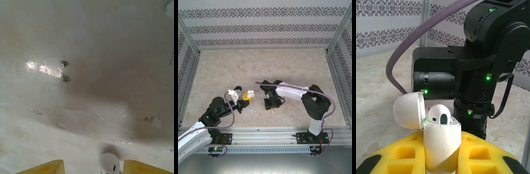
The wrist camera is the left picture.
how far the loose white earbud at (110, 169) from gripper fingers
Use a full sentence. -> Right now, the loose white earbud at (110, 169) is 0.013 meters from the gripper tips.
